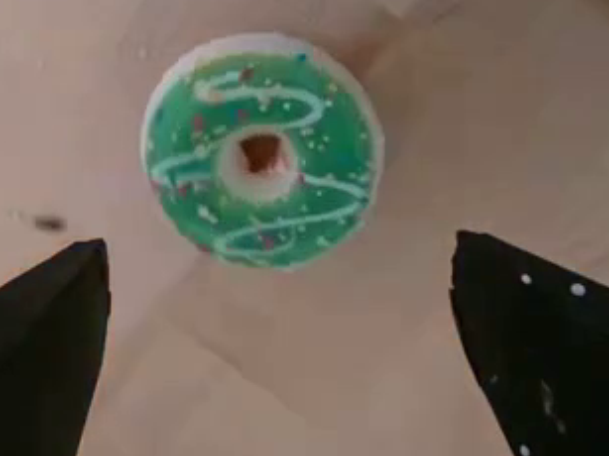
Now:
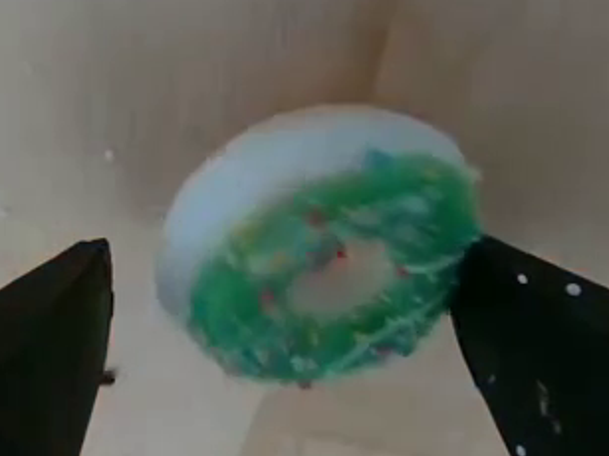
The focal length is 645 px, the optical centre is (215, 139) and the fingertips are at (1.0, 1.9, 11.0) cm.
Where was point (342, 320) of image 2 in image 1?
[246, 203]
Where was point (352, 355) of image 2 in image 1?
[243, 232]
